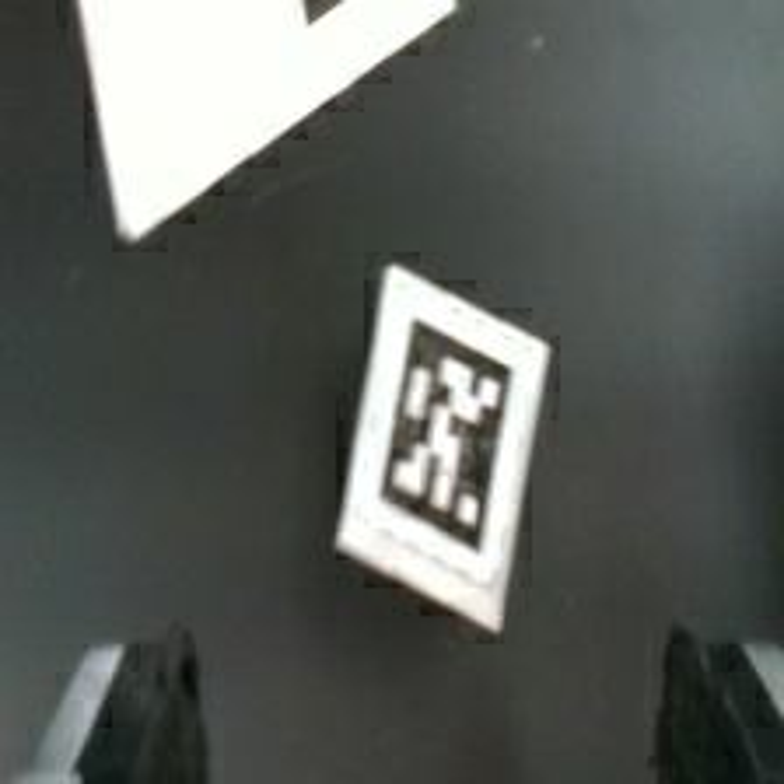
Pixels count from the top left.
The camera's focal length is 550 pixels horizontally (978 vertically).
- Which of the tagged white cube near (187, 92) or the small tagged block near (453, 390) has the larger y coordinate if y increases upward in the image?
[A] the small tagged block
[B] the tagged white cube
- [B] the tagged white cube
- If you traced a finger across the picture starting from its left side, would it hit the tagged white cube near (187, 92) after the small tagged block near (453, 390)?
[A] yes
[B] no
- [B] no
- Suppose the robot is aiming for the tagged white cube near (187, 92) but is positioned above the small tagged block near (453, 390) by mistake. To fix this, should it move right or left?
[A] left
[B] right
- [A] left
